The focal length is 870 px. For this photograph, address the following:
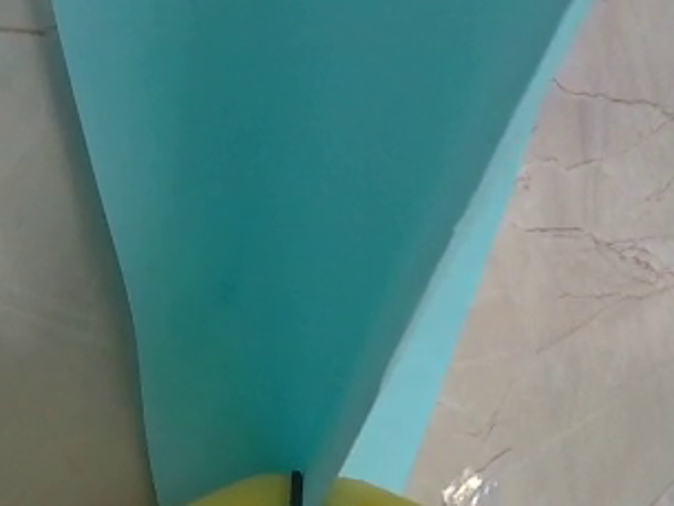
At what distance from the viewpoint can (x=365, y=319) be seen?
0.305 feet

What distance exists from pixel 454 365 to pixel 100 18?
0.072 m

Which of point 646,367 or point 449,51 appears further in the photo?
point 646,367

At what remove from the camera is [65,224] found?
0.078m

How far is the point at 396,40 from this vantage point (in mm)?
86

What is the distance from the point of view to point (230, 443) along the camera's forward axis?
0.296 ft

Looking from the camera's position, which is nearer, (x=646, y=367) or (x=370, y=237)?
(x=370, y=237)

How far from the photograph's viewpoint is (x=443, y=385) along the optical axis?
0.404ft

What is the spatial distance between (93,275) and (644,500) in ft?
0.446

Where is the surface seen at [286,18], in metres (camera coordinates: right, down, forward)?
(-0.005, -0.023, 0.084)

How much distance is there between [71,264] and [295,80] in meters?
0.028

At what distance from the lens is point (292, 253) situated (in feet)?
0.294

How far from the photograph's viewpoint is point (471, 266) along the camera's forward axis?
124 mm

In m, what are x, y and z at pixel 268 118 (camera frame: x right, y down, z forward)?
(-0.007, -0.013, 0.086)

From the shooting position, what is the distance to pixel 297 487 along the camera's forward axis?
88 mm

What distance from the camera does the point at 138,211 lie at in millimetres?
82

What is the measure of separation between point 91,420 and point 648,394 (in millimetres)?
126

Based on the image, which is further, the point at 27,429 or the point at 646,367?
the point at 646,367

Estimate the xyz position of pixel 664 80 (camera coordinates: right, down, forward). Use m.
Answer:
(0.063, -0.033, 0.168)

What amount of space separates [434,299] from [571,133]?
1.77 inches
